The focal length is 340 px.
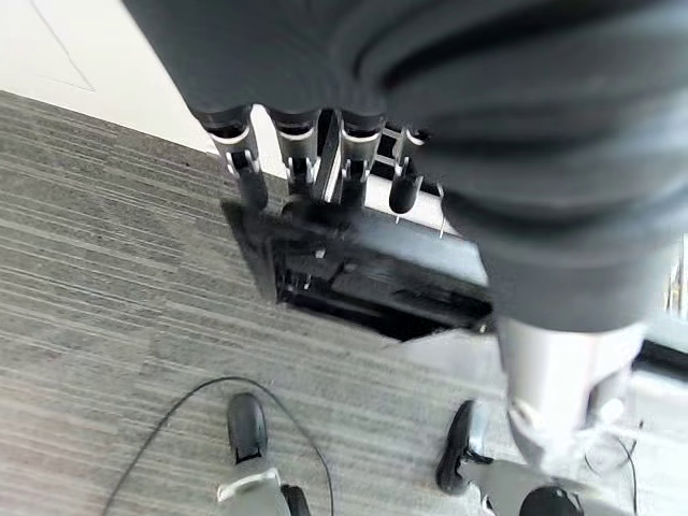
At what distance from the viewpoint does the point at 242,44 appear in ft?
0.20

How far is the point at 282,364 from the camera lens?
0.66 metres

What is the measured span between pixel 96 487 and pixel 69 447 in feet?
0.28

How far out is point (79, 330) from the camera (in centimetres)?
61.1

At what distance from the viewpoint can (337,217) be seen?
0.14m

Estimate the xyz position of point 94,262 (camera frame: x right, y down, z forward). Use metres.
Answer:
(-0.492, -0.024, 0.634)

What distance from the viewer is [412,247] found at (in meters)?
0.14

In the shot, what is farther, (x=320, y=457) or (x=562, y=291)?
(x=320, y=457)

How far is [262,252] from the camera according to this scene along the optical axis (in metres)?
0.17

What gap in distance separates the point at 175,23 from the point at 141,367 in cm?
70.0

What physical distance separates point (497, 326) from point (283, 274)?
0.13 meters

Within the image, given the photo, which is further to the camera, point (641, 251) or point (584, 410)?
point (584, 410)

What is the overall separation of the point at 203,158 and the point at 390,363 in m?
0.59

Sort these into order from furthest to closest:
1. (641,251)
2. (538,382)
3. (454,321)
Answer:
(454,321)
(538,382)
(641,251)

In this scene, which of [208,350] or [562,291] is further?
[208,350]

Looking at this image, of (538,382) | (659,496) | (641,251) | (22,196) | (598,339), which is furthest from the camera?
(659,496)

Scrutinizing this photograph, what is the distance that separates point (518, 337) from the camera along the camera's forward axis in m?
0.11

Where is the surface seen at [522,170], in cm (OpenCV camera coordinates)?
(2.8, -1.7, 5.4)

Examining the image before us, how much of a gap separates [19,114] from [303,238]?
0.88 metres

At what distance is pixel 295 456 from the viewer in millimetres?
642

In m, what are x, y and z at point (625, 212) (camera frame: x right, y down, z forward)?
(0.049, -0.011, 0.060)

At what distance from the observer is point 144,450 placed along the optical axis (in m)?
0.60

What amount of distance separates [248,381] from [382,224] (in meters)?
0.59
